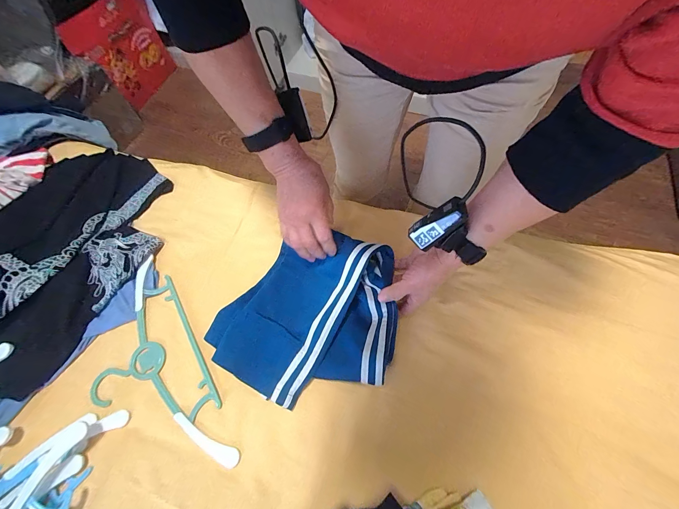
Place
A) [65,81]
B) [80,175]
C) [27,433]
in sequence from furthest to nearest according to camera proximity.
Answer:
[65,81] > [80,175] > [27,433]

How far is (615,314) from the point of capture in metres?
0.466

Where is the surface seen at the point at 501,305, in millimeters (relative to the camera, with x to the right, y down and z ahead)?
(253, 79, 465)

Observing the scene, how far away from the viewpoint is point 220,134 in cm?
134.7

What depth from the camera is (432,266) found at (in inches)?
15.16

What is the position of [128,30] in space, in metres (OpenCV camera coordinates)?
(-0.958, -1.017, 1.350)

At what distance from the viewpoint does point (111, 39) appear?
1280 millimetres

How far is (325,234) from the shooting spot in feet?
1.376

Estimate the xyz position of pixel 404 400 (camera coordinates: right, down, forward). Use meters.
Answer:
(0.092, 0.206, 0.420)

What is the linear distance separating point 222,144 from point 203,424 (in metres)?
1.203

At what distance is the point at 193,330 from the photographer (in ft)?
1.528

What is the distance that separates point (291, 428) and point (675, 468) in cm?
47.3

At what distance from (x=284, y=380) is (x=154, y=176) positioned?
1.698 feet

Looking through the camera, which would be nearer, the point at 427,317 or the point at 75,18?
the point at 427,317

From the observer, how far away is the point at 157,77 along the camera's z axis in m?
1.513

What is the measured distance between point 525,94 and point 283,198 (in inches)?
14.60

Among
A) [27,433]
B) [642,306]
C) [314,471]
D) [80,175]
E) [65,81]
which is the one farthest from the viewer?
[65,81]

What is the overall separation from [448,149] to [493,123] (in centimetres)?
9.8

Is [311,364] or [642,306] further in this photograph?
[642,306]

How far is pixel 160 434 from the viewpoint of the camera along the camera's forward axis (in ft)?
1.363

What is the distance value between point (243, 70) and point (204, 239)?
1.068 feet

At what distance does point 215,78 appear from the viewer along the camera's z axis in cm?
32.9

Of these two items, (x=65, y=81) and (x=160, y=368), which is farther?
(x=65, y=81)
